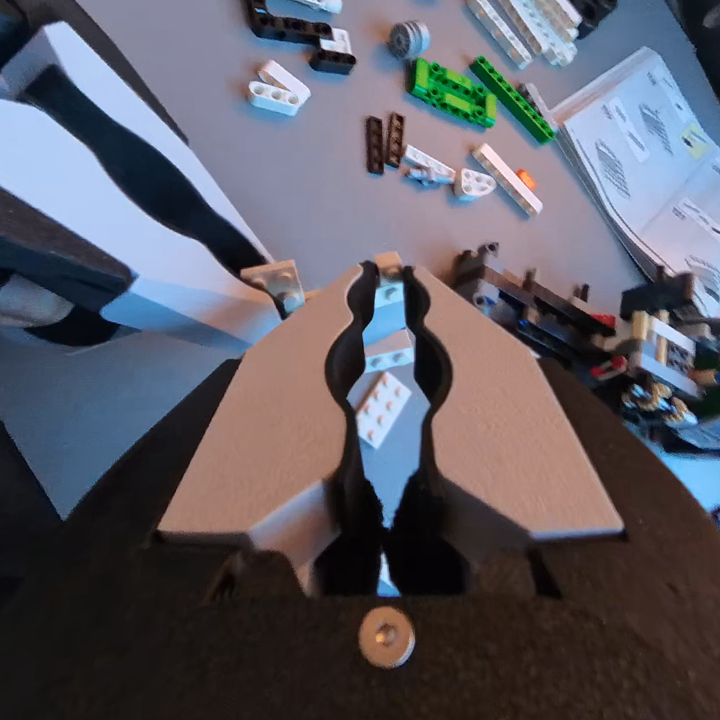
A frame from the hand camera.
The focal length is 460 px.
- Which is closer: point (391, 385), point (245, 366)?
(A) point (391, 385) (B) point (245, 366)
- (B)
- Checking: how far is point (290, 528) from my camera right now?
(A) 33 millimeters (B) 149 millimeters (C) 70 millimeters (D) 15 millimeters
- (C)
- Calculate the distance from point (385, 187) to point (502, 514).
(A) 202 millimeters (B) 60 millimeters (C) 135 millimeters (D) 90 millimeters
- (A)
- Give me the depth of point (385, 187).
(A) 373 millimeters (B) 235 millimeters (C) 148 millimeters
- (B)
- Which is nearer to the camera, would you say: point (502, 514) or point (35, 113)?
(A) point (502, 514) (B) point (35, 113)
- (A)
